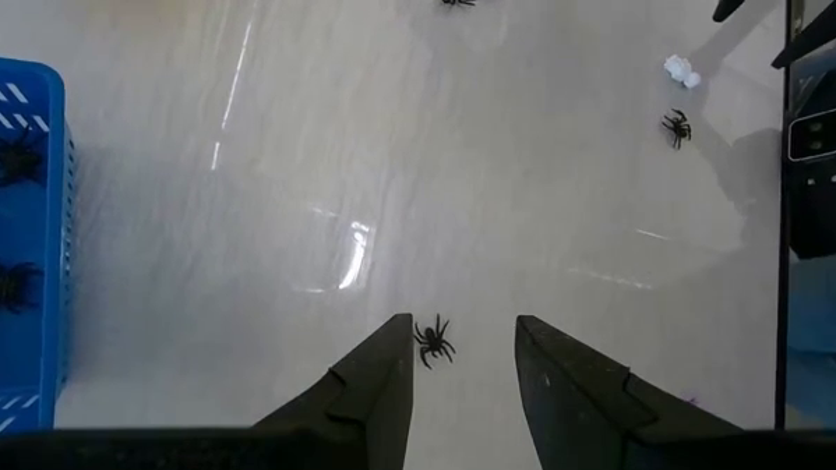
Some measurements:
**Question:** Required end-effector translation to the black spider near (17, 159)? Tell me briefly.
**Answer:** 0.209 m left, 0.025 m up and 0.123 m forward.

**Question:** how far the blue basket near (23, 209) from gripper fingers
Tell me briefly.
**Answer:** 0.237 m away.

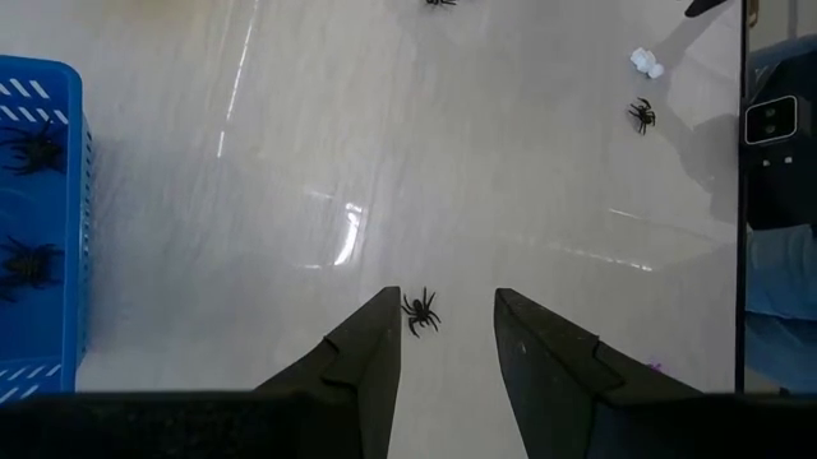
**Question:** Required end-effector translation to the black spider near (38, 151)? Tell me briefly.
**Answer:** 0.210 m left, 0.022 m up and 0.123 m forward.

**Question:** how far the blue basket near (46, 195) from gripper fingers
Tell me briefly.
**Answer:** 0.236 m away.

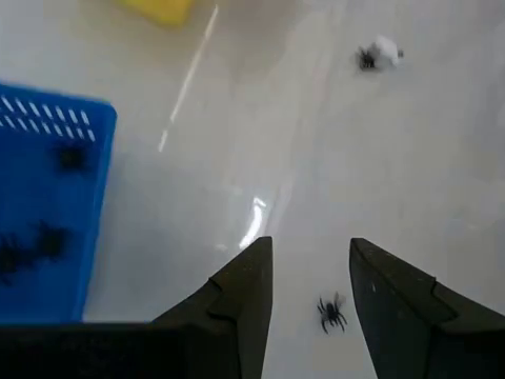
**Question:** Required end-effector translation to the black spider near (6, 258)? Tell me briefly.
**Answer:** 0.195 m left, 0.063 m down and 0.100 m forward.

**Question:** how far the blue basket near (18, 183) from gripper fingers
Tell me briefly.
**Answer:** 0.231 m away.

